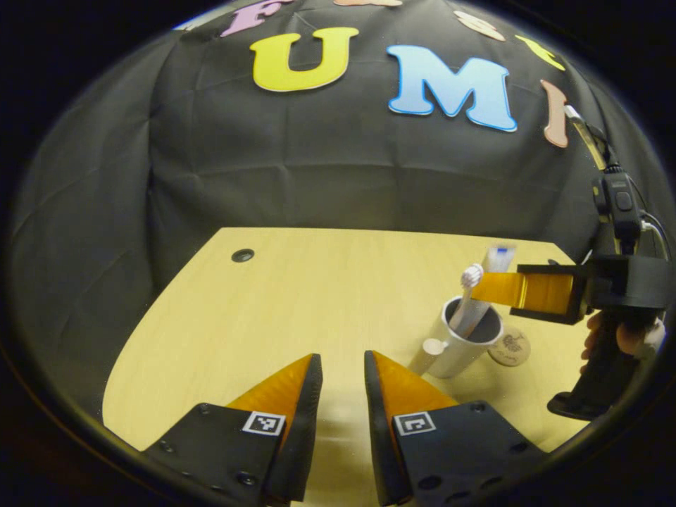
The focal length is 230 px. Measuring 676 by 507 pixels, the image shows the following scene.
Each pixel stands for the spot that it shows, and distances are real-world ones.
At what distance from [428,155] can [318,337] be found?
59.1cm

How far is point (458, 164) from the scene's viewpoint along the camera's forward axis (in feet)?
1.761

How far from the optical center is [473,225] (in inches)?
24.51

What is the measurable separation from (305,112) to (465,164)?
49.9 cm

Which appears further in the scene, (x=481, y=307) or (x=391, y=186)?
(x=391, y=186)

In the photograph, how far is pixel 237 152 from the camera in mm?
599

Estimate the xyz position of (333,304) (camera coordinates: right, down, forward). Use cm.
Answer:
(-0.8, 9.6, 36.0)

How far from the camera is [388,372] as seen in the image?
109 millimetres

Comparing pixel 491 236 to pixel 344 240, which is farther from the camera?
pixel 491 236

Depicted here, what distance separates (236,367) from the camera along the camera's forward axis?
24.0 centimetres

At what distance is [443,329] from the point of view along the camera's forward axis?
21.0cm

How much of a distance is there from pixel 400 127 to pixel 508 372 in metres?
0.683

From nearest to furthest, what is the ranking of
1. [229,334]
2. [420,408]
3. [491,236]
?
[420,408]
[229,334]
[491,236]

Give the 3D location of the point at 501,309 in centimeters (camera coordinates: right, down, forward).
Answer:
(31.7, 12.2, 33.6)

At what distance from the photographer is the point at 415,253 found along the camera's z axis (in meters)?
0.510

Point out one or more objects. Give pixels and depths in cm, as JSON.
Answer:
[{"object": "coaster", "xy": [508, 347], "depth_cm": 25.5}]

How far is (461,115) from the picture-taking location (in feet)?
1.475

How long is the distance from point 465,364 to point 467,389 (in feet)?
0.232
